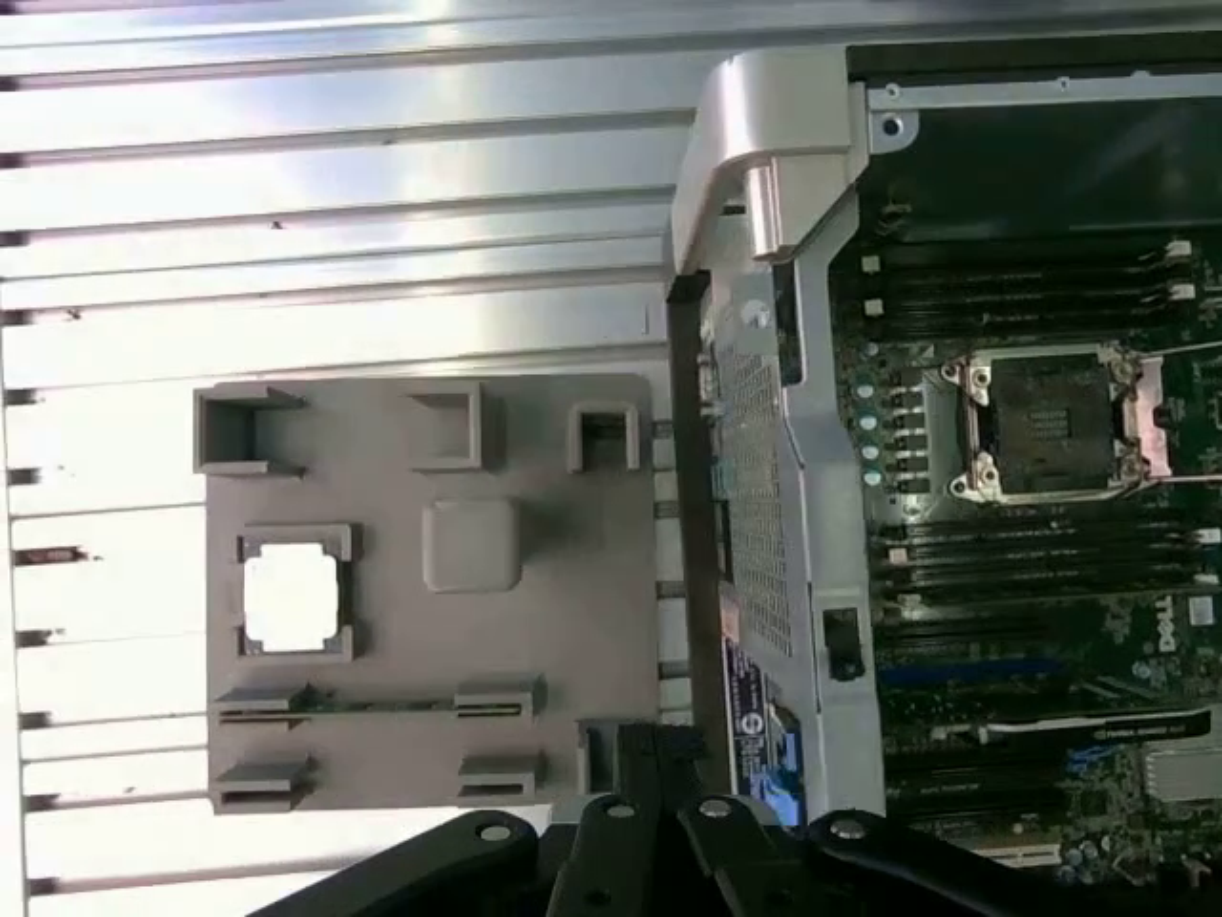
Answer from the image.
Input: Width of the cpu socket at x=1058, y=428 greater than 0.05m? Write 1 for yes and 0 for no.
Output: 1
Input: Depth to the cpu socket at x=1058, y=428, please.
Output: Somewhere near 0.361m.
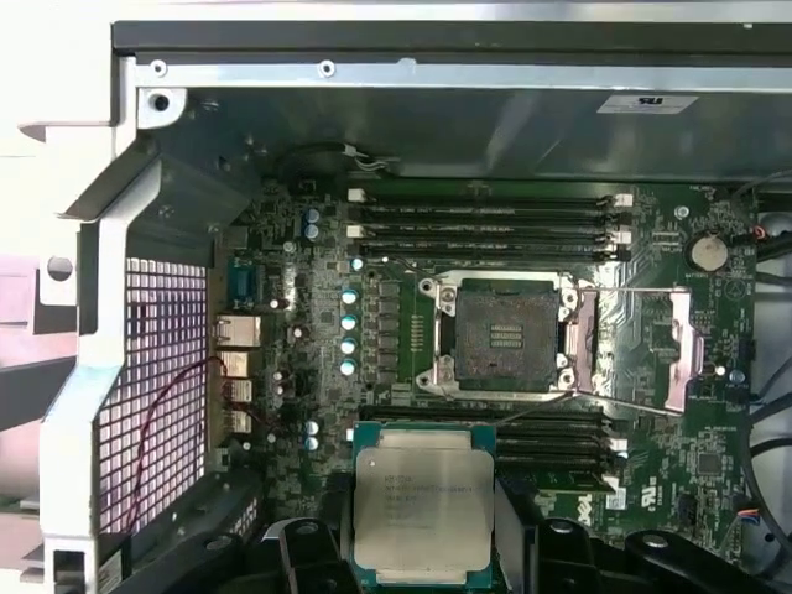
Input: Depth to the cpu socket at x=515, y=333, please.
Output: Somewhere near 0.286m.
